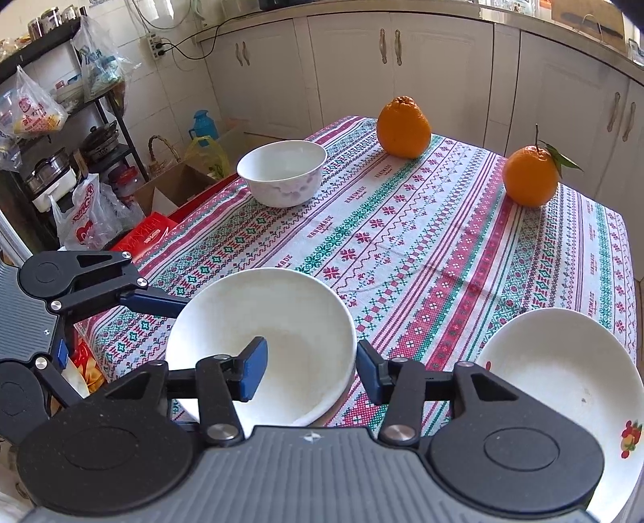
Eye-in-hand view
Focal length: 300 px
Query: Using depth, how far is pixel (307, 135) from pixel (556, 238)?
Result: 136.5 cm
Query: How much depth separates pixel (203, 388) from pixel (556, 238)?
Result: 20.1 cm
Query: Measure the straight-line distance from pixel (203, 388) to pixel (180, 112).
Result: 190.6 cm
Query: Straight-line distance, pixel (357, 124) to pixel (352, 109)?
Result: 77.6 cm
